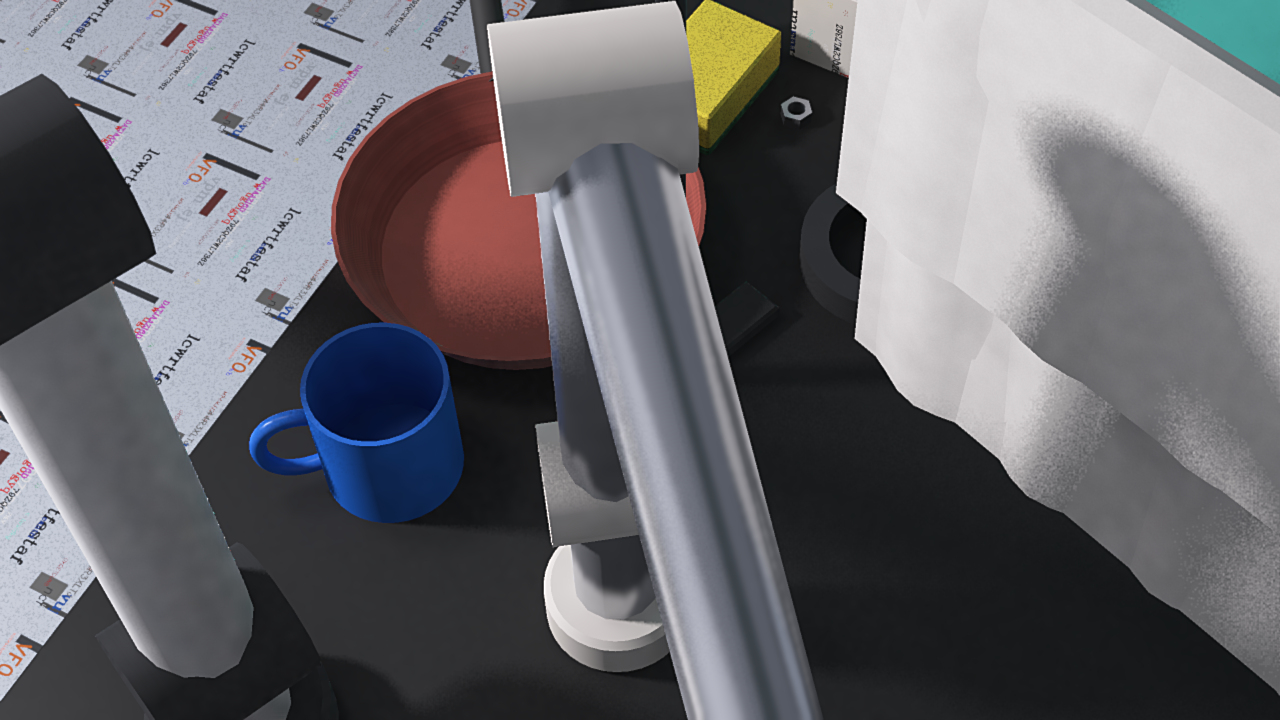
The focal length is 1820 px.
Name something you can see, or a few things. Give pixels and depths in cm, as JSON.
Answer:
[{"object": "mug", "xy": [375, 405], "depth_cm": 112.4}]

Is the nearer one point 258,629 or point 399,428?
point 258,629

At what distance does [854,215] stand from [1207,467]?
484 mm

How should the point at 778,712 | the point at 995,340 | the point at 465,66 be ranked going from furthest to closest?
the point at 465,66, the point at 995,340, the point at 778,712

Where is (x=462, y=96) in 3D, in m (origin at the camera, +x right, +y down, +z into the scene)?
(-0.120, -0.178, 1.229)

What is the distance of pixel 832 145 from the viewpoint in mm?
1246

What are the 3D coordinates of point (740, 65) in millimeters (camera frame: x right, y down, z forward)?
(68, -200, 1236)

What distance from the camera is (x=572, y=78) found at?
2.074ft

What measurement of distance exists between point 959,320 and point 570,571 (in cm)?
27.9

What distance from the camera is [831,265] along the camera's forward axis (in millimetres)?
1158

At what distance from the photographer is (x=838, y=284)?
1.15 meters

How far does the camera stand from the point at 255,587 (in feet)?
2.97

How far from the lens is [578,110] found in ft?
2.08

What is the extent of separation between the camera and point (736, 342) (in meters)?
1.14

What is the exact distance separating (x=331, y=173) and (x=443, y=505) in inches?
41.54

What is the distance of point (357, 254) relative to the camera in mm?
1166

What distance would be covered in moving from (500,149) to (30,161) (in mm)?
635

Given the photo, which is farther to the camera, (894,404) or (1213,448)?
(894,404)
